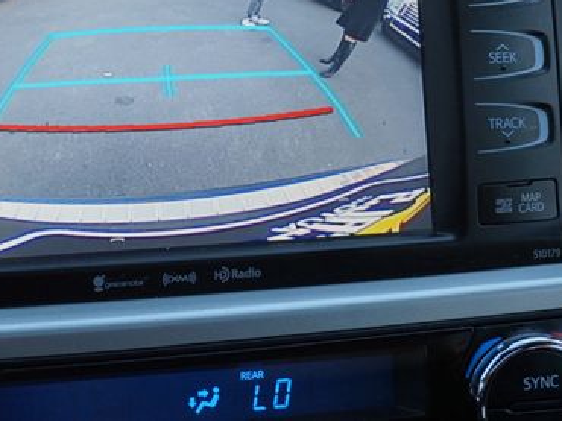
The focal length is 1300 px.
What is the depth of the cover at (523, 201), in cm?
42.3
